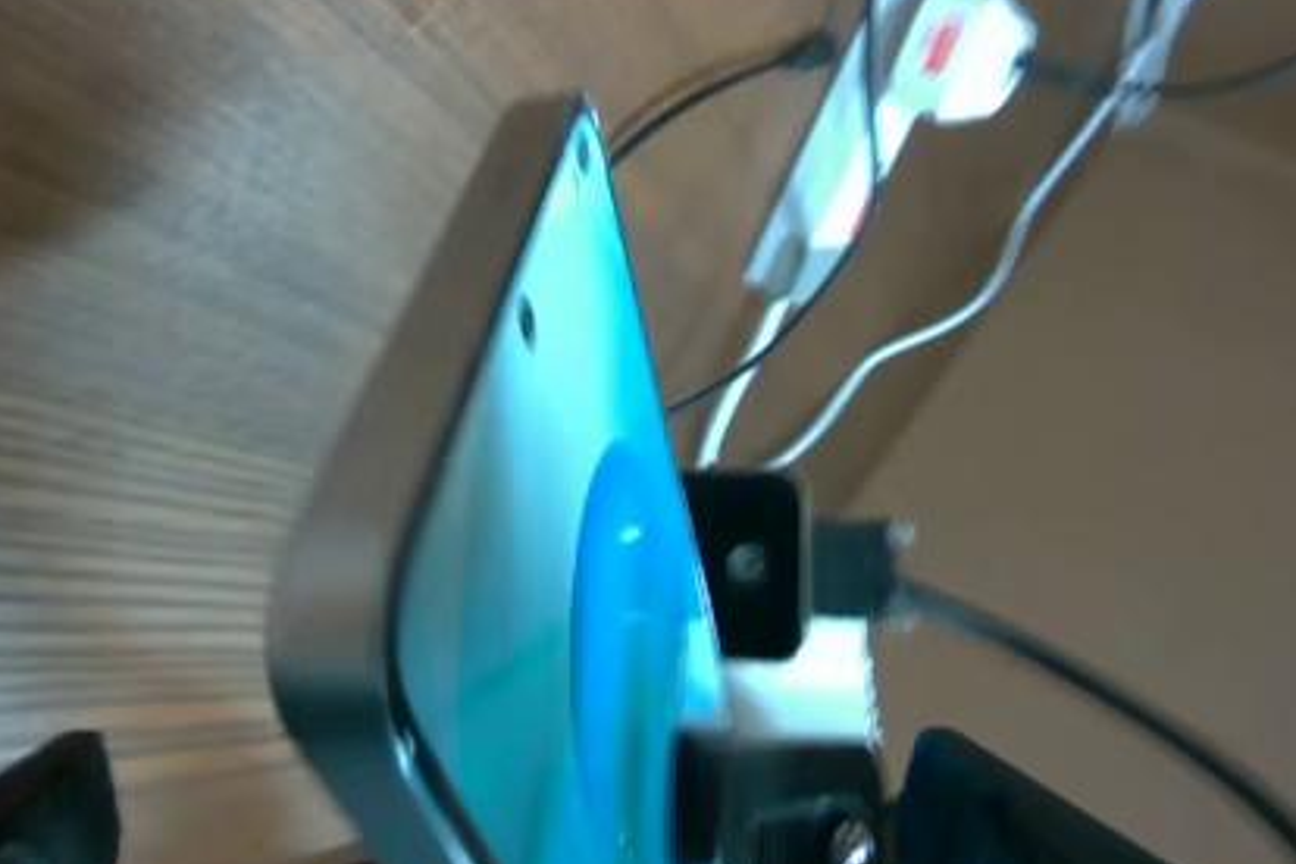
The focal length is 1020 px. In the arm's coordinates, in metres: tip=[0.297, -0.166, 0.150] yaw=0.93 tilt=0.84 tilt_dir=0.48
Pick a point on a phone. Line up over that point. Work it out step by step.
Phone: at (496, 674)
Spot straight below the gripper: (505, 780)
Gap right in the image ≈ -0.005 m
Gap up in the image ≈ 0.030 m
Image right, in the arm's axes = (cos(yaw), sin(yaw)) = (cos(0.93), sin(0.93)) = (0.598, 0.802)
Image up, in the arm's axes = (-sin(yaw), cos(yaw)) = (-0.802, 0.598)
Move = gap right × image right + gap up × image up = -0.005 × (0.598, 0.802) + 0.030 × (-0.802, 0.598) = (-0.027, 0.014) m
Target = tip + move = (0.297, -0.166) + (-0.027, 0.014) = (0.270, -0.152) m
Length of the move = √((-0.027)² + 0.014²) = 0.030 m
Lined up before the move (within 0.02 m)? 0.030 ≥ 0.02, so no
